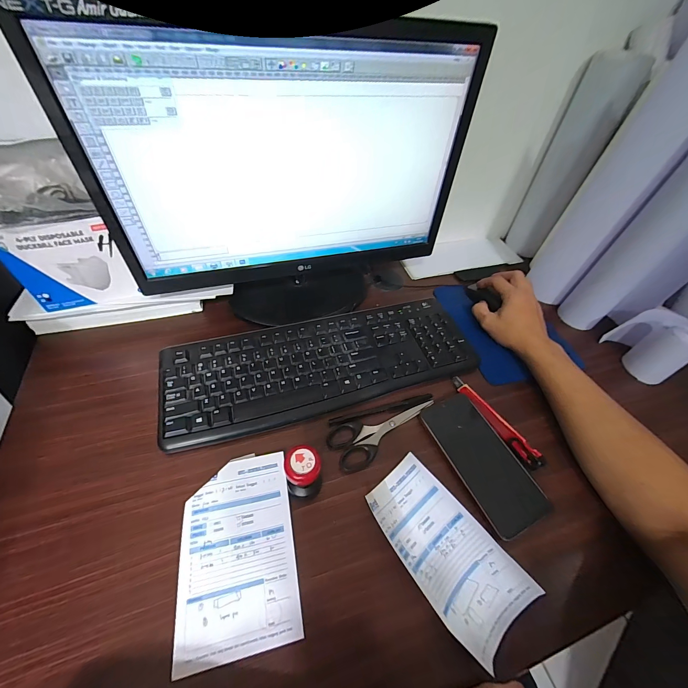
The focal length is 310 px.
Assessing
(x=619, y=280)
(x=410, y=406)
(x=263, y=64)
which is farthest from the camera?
(x=619, y=280)

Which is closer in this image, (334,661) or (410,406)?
(334,661)

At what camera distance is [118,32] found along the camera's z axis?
0.245m

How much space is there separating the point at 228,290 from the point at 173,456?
0.237 m

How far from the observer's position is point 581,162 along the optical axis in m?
0.515

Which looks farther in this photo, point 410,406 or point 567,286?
point 567,286

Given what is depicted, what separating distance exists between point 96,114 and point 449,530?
1.715 feet

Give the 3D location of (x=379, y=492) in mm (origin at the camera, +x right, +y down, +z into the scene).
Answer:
(40, 166, 345)

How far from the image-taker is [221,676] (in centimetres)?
24.8

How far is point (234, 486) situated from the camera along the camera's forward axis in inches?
13.13

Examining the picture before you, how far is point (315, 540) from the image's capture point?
306mm

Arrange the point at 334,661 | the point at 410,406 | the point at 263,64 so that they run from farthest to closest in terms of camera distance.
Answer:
the point at 410,406, the point at 263,64, the point at 334,661

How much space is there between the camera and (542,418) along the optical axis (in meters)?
0.420

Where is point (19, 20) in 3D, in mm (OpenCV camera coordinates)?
(-239, -238, 226)

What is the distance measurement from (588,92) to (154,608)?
0.850 metres

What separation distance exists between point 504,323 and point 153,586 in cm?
53.5

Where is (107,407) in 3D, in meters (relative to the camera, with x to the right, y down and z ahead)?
(-0.308, 0.083, 0.401)

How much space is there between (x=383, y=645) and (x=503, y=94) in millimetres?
713

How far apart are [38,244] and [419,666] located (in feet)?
1.832

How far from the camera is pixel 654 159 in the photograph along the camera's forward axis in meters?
0.396

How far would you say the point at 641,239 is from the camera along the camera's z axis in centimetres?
43.2

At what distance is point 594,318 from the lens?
0.536m
